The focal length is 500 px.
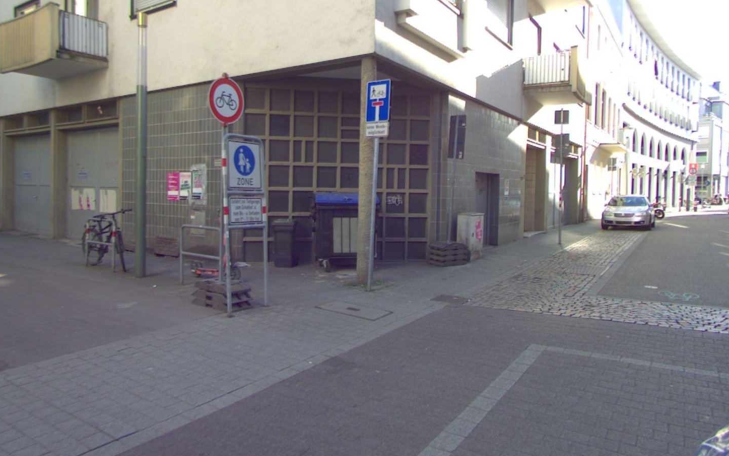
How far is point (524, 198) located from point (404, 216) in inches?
263

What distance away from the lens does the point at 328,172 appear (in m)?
10.5

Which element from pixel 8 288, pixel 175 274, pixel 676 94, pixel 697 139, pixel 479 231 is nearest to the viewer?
pixel 8 288

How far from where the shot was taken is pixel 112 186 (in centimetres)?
1287

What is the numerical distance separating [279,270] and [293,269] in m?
0.29

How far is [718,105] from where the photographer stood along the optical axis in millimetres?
81115

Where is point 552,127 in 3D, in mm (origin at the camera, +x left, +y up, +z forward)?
(-6660, 3454, 18539)

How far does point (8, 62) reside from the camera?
462 inches

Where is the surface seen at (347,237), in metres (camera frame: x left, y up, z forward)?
(0.33, -0.17, 9.50)

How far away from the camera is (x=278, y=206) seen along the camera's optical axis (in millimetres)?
10281

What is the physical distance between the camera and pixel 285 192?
1030cm

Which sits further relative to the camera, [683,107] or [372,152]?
[683,107]

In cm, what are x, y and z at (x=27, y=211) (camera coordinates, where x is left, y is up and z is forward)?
(1108, 50, 1557)

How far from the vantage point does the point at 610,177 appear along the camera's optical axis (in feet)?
109

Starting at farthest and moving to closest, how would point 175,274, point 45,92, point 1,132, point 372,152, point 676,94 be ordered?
point 676,94 → point 1,132 → point 45,92 → point 372,152 → point 175,274

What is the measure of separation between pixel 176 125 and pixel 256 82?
2198 mm

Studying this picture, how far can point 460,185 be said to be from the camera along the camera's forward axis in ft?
38.2

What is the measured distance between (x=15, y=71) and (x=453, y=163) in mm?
11424

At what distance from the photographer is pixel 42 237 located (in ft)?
46.2

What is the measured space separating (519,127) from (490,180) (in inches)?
87.8

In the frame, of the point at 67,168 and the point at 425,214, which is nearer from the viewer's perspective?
the point at 425,214

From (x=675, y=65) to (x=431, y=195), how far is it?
5769cm

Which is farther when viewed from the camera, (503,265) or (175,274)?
(503,265)
